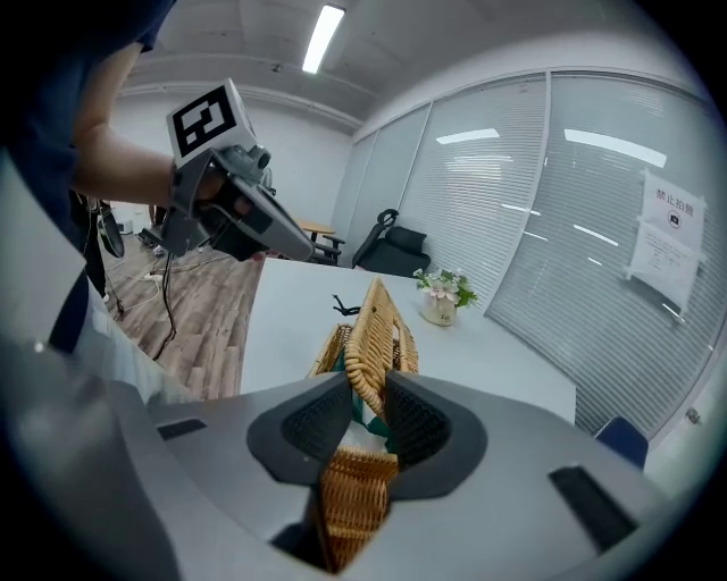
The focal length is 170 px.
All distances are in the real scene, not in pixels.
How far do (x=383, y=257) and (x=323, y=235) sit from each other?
818mm

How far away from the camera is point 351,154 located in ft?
9.057

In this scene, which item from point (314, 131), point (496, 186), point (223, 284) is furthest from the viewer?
point (314, 131)

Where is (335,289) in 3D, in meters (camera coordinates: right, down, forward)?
(-0.111, 0.009, 0.589)

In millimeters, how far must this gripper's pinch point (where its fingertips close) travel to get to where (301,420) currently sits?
52

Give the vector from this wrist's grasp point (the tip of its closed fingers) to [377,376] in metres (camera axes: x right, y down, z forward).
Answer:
(0.014, 0.007, 0.002)

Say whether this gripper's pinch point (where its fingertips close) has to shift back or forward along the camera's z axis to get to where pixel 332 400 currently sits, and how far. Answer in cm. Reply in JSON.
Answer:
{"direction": "back", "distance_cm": 2.6}

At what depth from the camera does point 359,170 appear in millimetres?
2361

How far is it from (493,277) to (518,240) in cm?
23.0

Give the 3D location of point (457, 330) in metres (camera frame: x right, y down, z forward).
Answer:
(0.321, 0.157, 0.568)

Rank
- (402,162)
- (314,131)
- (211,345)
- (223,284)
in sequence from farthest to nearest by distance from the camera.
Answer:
(314,131)
(223,284)
(402,162)
(211,345)

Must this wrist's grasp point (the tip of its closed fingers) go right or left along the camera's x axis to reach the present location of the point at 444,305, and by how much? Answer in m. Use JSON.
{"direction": "right", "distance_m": 0.253}

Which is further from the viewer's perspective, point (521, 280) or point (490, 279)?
point (490, 279)

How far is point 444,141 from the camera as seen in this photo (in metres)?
1.050

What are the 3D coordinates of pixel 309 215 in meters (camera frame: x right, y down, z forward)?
(-1.125, -1.403, 3.100)

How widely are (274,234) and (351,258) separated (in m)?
2.142

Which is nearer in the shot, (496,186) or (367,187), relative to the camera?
(496,186)

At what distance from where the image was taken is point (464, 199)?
0.946 meters

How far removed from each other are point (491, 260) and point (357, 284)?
72.4cm

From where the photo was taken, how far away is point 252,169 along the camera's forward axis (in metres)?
0.145

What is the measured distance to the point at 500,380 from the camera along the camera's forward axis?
359 millimetres

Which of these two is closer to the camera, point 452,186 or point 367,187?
point 452,186

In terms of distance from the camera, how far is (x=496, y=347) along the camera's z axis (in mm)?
523

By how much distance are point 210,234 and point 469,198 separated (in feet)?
4.001

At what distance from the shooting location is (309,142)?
2.547 metres

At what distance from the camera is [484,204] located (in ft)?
2.721

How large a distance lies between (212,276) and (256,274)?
56.4cm
